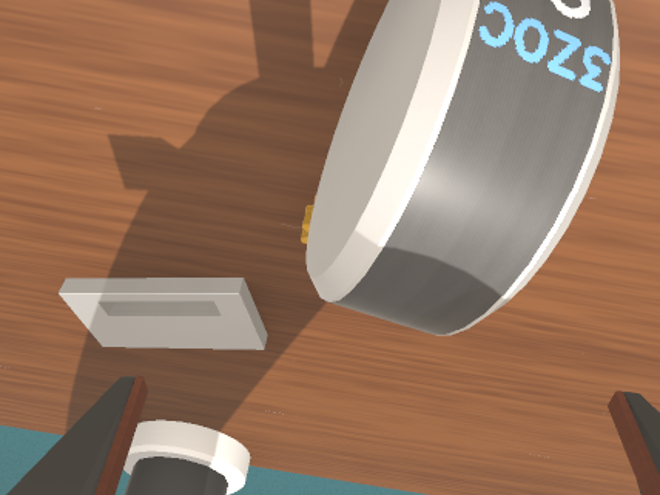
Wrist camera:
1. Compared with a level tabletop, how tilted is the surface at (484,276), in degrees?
11
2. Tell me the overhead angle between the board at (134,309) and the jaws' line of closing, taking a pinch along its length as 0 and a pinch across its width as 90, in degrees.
9
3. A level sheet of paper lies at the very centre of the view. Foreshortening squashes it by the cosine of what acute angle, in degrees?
49
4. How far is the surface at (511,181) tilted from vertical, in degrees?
59
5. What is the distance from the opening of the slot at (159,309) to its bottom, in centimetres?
0.8
